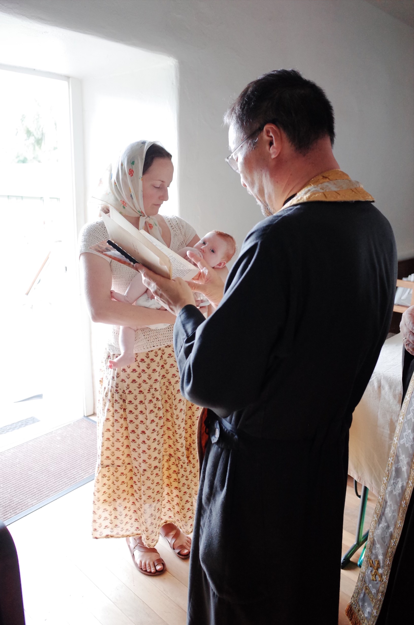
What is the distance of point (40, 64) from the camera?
2.37m

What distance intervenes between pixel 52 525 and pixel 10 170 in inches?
85.9

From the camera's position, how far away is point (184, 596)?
1.77m

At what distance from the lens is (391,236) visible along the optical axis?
1002 mm

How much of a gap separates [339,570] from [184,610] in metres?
0.83

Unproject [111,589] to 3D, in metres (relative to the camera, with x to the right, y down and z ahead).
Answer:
(-0.37, 1.08, 1.80)

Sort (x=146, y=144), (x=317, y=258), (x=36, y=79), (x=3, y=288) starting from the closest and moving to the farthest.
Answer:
(x=317, y=258) < (x=146, y=144) < (x=36, y=79) < (x=3, y=288)

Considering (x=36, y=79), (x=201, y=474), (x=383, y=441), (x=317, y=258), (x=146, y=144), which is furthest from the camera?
(x=36, y=79)

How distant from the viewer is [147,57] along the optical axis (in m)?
2.21

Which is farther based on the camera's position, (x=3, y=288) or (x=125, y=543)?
(x=3, y=288)

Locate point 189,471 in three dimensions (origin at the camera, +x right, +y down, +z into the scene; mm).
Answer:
(-72, 666, 1942)

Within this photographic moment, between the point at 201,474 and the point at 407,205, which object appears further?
the point at 407,205

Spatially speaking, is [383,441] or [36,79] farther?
[36,79]

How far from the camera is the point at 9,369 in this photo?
374 centimetres

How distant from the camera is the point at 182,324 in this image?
103cm

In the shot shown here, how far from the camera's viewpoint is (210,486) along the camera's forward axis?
1.12 meters

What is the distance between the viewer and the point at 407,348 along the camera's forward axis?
4.70 ft

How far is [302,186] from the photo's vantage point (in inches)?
38.3

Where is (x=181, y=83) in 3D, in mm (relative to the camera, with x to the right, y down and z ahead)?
(-123, -1095, 2217)

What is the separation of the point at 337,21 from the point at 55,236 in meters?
2.33

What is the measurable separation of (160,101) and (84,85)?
65 centimetres

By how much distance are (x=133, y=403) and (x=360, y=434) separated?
3.21 feet

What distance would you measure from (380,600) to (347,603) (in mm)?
374
